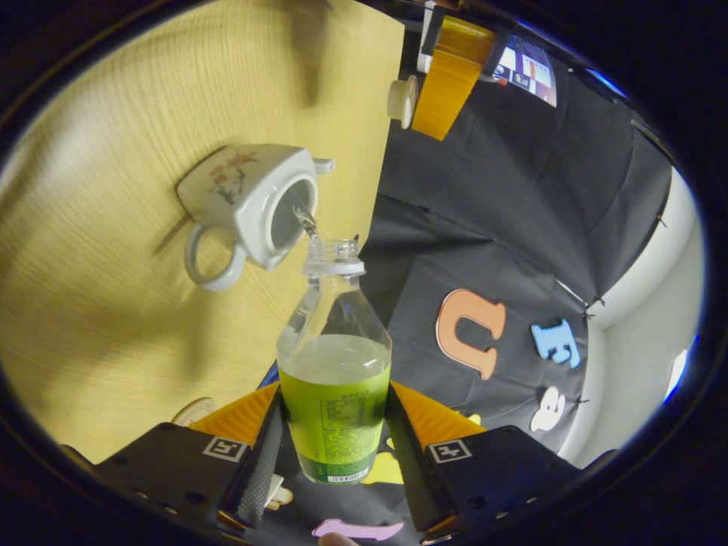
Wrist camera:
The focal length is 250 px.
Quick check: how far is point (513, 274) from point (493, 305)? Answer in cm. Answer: 16.5cm.
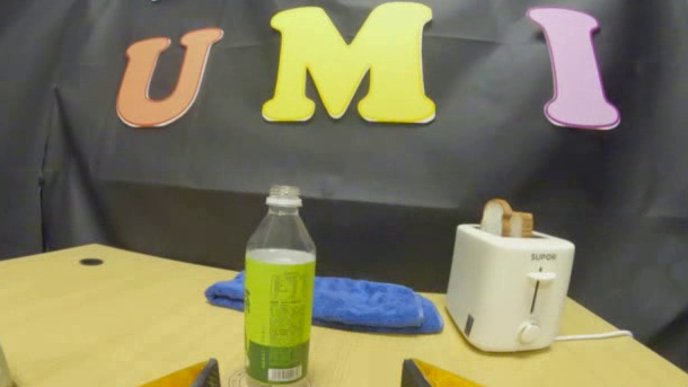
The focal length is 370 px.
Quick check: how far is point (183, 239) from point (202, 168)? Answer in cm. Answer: 19.4cm.
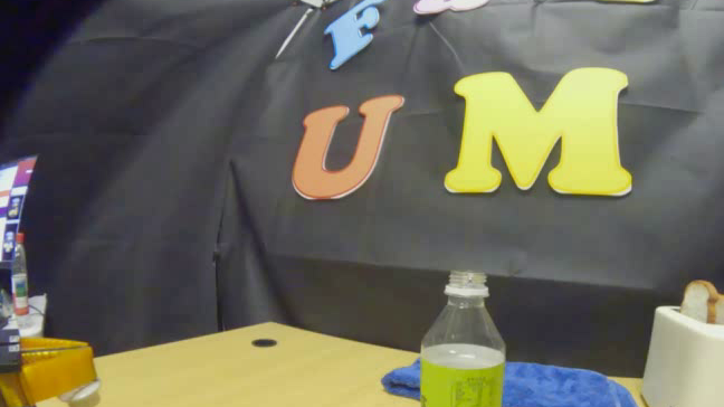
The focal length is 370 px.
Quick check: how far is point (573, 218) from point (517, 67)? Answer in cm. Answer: 41.4cm.
